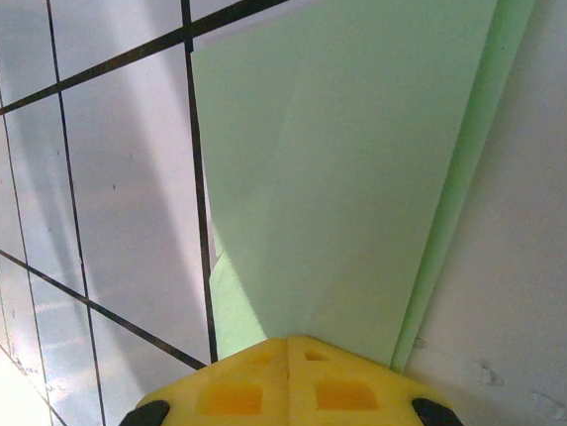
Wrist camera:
What's the range from the camera to the spot at pixel (143,194)? 13.3 centimeters
distance from the folded green paper at (359,169) to the spot at pixel (476,33)? 2.9 centimeters
please estimate depth for the folded green paper at (359,169) 7.5 centimeters
Tell me the depth offset from the spot at pixel (254,242) to the spot at pixel (132,117). 3.2 centimeters
camera to the spot at pixel (328,359) longer than camera to the spot at pixel (46,56)? (Y/N) N
